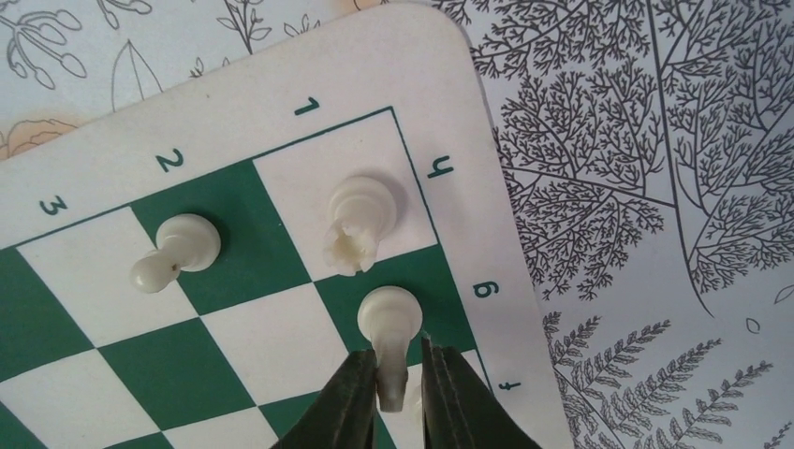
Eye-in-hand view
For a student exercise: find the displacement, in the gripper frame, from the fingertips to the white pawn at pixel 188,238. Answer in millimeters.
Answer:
left 56 millimeters, up 25 millimeters, forward 18 millimeters
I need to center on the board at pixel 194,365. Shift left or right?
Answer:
left
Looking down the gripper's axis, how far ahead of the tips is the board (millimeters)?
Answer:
~21 millimeters
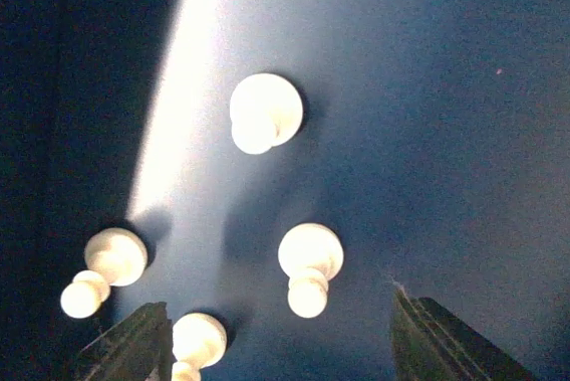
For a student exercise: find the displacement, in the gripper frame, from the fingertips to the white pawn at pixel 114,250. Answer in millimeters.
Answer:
left 45 millimeters, up 6 millimeters, forward 18 millimeters
